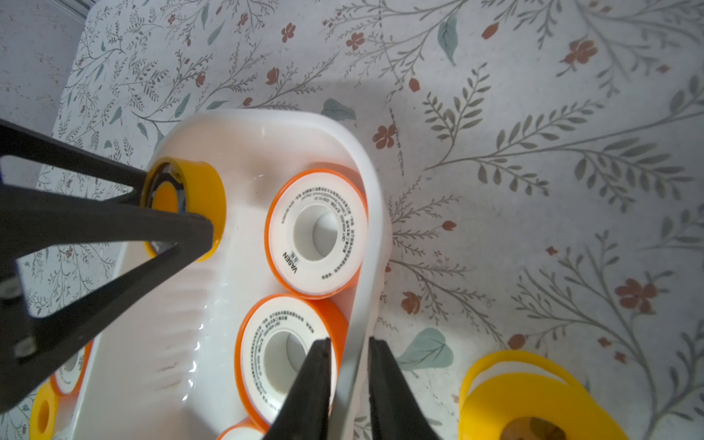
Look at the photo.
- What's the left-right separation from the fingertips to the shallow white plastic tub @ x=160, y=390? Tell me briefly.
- Approximately 14.2 cm to the left.
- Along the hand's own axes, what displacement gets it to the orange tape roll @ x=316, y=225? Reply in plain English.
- Looks like 2.2 cm to the left, 1.0 cm up and 8.0 cm forward.
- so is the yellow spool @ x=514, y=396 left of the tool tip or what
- no
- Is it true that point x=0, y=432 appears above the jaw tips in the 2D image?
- No.
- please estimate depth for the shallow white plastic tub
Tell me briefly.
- Roughly 18.4 cm from the viewpoint.
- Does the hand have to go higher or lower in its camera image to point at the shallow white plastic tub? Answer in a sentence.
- Go down to aim at the shallow white plastic tub.
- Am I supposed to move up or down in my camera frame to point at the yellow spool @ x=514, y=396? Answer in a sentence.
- That's a move down.
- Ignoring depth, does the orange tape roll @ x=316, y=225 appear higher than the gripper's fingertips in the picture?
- Yes.
